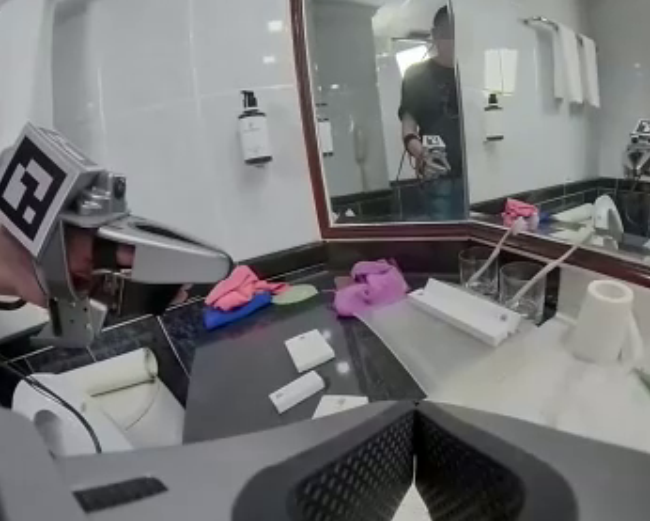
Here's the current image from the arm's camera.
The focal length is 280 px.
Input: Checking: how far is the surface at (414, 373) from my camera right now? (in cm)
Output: approximately 31.3 centimeters
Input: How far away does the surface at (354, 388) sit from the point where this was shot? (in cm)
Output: approximately 37.8 centimeters
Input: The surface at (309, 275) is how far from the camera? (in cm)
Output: approximately 80.7 centimeters
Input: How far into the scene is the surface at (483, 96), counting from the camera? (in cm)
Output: approximately 79.7 centimeters
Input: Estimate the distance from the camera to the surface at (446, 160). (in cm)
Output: approximately 54.0 centimeters
